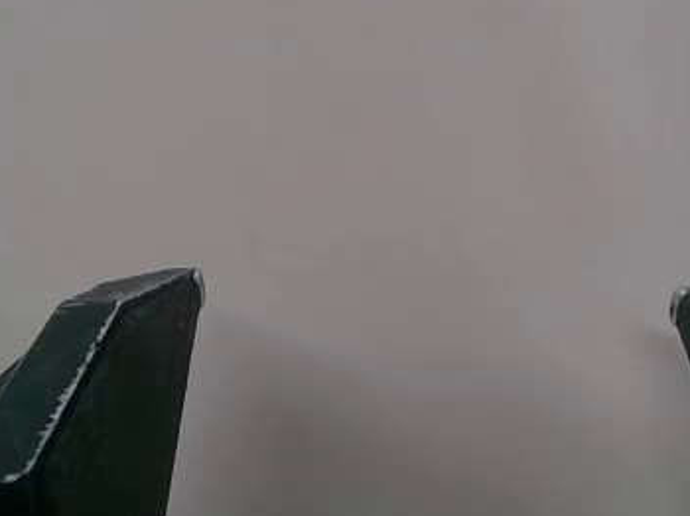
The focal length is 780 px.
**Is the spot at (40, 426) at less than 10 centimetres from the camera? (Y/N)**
Y.

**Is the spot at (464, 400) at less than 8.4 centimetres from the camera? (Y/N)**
N.

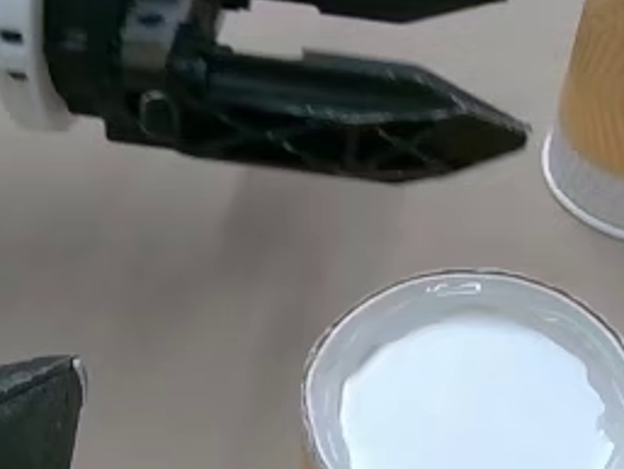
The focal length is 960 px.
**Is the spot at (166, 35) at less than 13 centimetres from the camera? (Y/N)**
N.

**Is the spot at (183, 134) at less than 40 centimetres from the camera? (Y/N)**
Y.

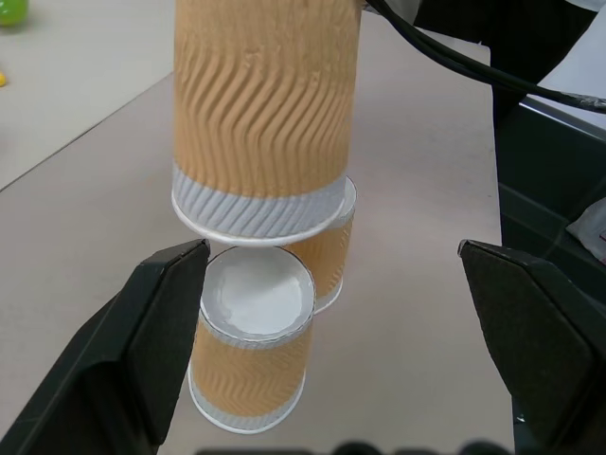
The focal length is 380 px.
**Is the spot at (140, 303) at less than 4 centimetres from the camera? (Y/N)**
N.

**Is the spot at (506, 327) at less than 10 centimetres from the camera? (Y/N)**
Y.

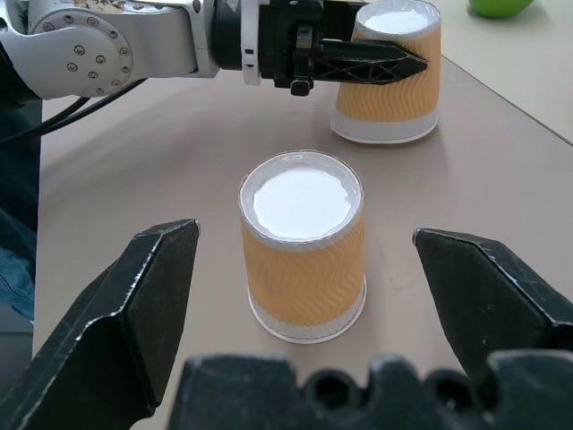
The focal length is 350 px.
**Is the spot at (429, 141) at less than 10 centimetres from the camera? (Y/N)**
N.

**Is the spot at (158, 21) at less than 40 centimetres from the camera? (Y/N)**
Y.

